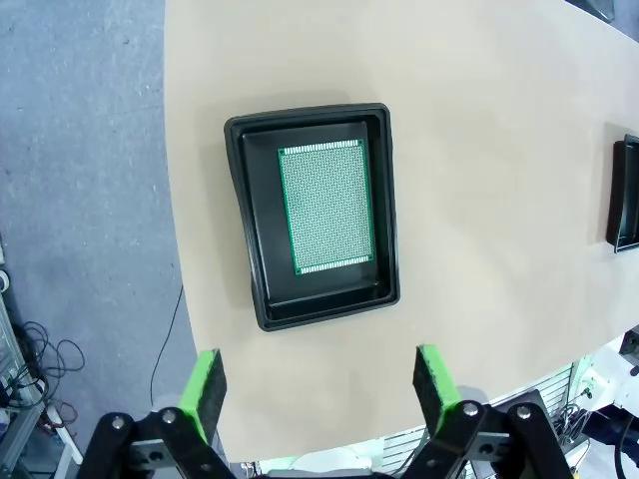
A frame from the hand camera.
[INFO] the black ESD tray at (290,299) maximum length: 191mm
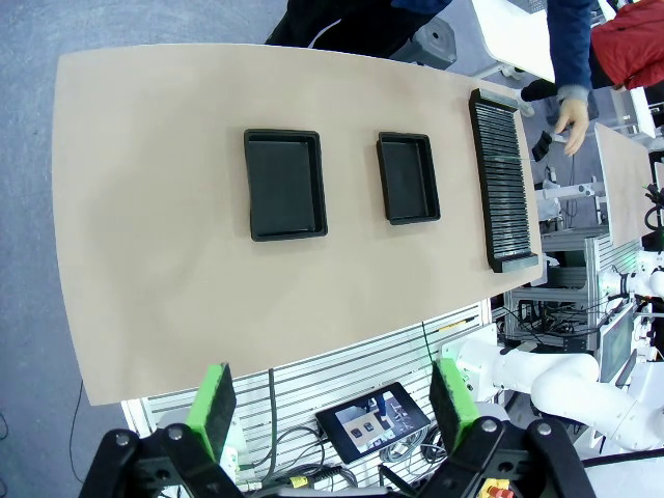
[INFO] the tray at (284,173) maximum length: 192mm
